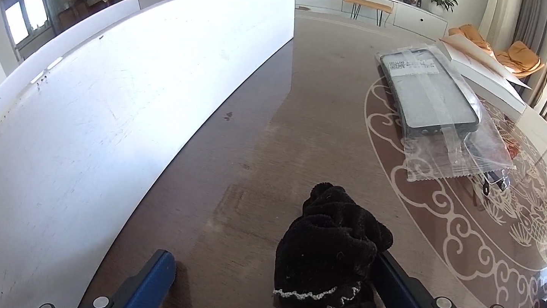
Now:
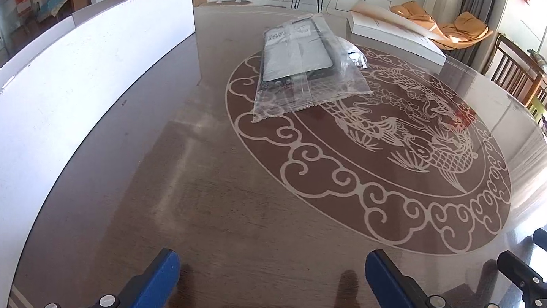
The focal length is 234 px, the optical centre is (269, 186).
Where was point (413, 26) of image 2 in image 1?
[495, 65]
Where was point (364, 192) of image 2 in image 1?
[497, 272]
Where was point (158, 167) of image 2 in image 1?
hidden
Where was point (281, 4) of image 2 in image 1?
[339, 14]
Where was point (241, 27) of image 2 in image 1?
[344, 41]
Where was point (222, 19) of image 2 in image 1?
[318, 28]
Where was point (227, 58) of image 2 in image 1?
[349, 81]
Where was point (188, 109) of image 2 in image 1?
[329, 146]
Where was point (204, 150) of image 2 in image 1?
hidden
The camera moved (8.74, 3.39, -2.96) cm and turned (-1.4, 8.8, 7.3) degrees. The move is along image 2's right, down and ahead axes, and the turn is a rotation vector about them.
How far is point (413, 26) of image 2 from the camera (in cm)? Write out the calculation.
In image 1: (495, 65)
Lens distortion: too large to triangulate
Depth by eye ≈ 34.8 cm
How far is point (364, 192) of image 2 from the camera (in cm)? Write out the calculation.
In image 1: (497, 272)
Lens distortion: too large to triangulate
Depth by eye ≈ 15.3 cm
